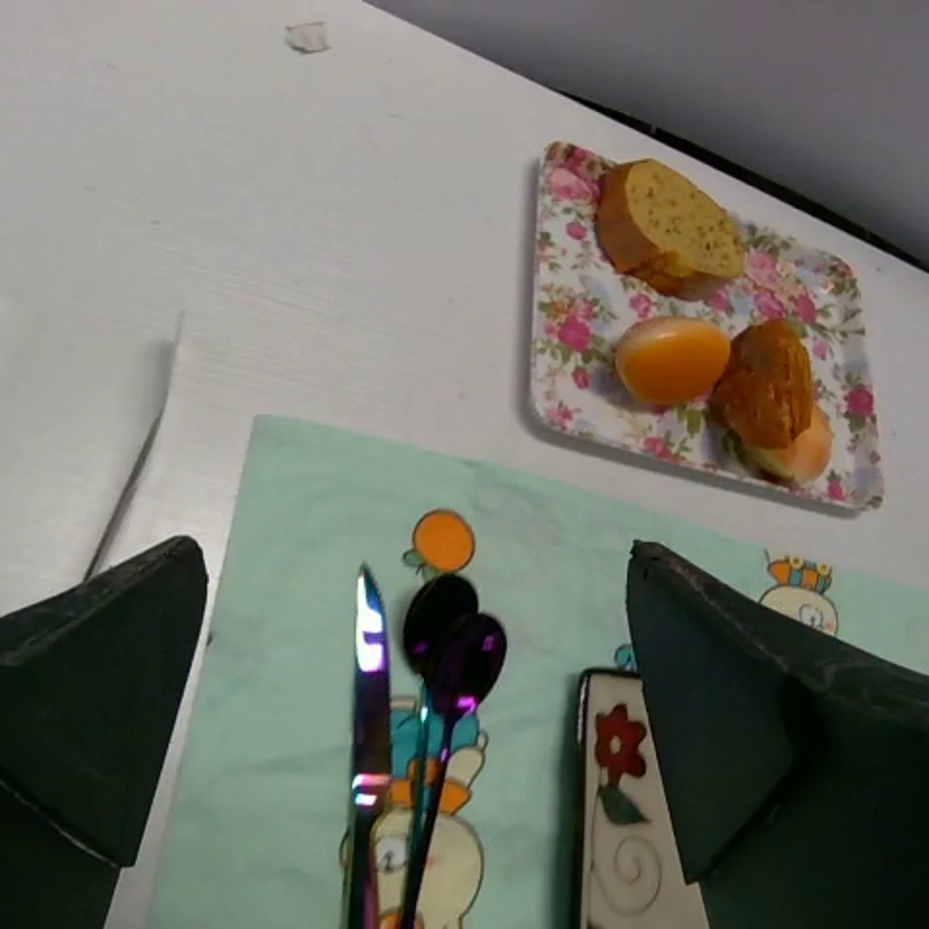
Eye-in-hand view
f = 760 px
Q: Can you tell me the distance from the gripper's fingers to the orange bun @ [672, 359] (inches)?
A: Approximately 14 in.
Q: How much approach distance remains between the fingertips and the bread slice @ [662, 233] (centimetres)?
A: 36 cm in the pointing direction.
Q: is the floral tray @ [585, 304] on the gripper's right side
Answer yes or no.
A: yes
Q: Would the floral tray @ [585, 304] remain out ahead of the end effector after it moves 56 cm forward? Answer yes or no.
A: no
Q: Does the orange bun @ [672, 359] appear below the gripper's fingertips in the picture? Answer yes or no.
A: No.
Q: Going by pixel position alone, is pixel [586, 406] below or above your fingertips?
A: In the picture, pixel [586, 406] is above the fingertips.
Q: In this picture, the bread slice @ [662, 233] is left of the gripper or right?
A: Hmm, right.
